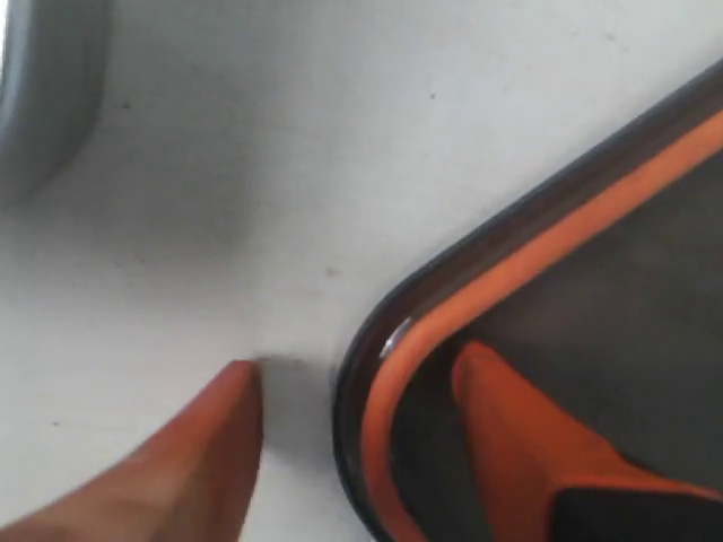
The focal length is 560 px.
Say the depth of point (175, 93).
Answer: It's 4.7 inches away.
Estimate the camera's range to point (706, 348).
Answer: 5.3 inches or so.
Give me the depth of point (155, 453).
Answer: The depth is 3.2 inches.
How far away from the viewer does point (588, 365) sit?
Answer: I'd estimate 5.2 inches.
